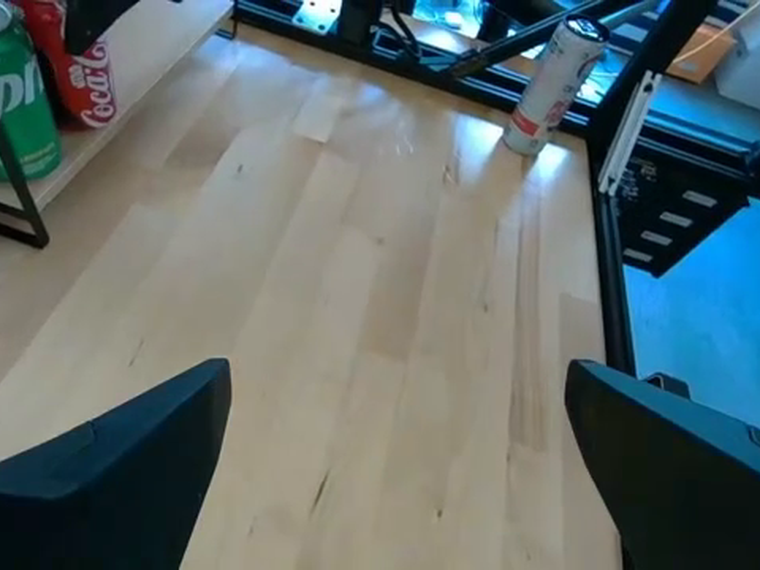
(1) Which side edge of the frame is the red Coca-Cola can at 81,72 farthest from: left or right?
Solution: right
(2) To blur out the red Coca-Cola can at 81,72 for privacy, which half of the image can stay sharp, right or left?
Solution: right
